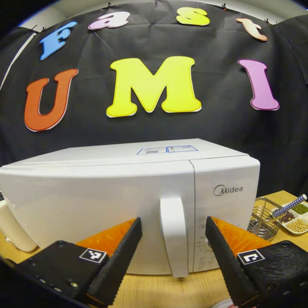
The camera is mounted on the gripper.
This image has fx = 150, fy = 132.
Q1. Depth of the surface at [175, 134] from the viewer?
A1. Approx. 0.499 m.

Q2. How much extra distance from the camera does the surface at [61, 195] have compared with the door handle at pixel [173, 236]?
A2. Approx. 0.028 m.

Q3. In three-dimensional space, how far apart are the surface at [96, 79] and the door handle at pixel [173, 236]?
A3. Approx. 0.602 m.

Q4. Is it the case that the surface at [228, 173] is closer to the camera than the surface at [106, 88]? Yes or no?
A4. Yes.

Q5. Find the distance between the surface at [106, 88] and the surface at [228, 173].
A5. Approx. 0.533 m.

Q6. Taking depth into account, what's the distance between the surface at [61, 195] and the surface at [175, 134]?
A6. Approx. 0.425 m.

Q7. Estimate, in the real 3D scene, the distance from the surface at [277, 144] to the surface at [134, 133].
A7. Approx. 0.572 m.

